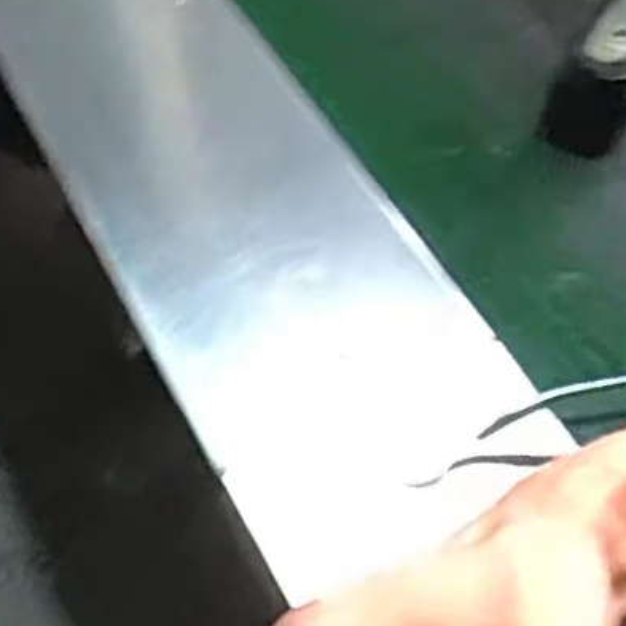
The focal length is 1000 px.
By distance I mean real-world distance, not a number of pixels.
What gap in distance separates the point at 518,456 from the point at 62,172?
0.427 metres

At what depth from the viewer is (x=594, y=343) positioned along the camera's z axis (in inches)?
30.53

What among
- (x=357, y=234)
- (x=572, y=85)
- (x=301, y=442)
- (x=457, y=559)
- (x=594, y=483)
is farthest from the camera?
(x=572, y=85)

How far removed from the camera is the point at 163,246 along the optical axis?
31.37 inches

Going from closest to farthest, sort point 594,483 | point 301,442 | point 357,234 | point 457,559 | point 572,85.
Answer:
point 457,559, point 594,483, point 301,442, point 357,234, point 572,85

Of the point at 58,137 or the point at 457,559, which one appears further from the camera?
the point at 58,137

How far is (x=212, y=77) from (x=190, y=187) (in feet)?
0.382

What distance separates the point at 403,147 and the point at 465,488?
13.13 inches

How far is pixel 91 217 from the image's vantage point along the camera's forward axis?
79.5 cm

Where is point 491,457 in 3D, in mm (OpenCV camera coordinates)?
(120, 97, 692)

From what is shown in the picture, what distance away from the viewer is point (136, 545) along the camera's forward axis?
4.676 ft

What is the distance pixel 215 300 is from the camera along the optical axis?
0.769 m

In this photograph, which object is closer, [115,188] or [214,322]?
[214,322]

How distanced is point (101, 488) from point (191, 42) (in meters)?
0.745

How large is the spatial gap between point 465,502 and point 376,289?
170 millimetres

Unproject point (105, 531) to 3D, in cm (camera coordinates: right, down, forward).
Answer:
(-29.6, 31.1, 142.4)

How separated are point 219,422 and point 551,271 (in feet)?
0.960

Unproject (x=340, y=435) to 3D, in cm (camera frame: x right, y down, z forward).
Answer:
(1.8, 8.5, 70.5)

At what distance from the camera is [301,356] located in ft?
2.417

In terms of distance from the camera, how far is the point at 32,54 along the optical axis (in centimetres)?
92.6

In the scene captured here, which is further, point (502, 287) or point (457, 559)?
point (502, 287)

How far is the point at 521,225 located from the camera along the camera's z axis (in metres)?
0.820

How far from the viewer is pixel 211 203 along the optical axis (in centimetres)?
81.8
